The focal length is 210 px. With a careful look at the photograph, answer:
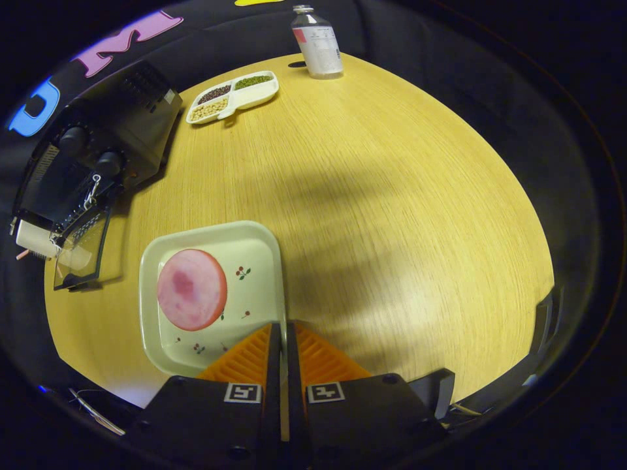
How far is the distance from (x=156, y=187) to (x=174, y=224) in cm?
9.1

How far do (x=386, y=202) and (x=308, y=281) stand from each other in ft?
0.288

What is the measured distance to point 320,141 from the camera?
0.188 m

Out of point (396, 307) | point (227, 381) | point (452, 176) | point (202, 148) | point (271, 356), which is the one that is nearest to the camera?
point (227, 381)

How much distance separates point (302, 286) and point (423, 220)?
105mm

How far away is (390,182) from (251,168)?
0.128m

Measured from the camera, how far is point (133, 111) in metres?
0.145

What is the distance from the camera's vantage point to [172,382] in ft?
0.167

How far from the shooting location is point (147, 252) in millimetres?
164

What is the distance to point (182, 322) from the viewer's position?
14.5 cm

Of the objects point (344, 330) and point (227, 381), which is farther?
point (344, 330)

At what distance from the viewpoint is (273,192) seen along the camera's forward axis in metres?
0.176

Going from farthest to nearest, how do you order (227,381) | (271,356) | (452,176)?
(452,176), (271,356), (227,381)

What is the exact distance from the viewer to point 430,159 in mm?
161

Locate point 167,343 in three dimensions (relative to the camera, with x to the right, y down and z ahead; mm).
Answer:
(-134, 119, 142)

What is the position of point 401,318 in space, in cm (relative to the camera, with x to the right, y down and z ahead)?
(6.1, 6.2, 12.5)

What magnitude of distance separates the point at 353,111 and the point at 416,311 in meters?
0.227

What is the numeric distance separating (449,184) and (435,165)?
2.3 centimetres

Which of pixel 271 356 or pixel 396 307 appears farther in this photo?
pixel 396 307

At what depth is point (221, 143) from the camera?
219 millimetres

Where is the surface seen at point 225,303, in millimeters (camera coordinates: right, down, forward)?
(-68, 62, 151)

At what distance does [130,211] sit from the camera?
0.216 m

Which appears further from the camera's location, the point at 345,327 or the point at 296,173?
the point at 296,173
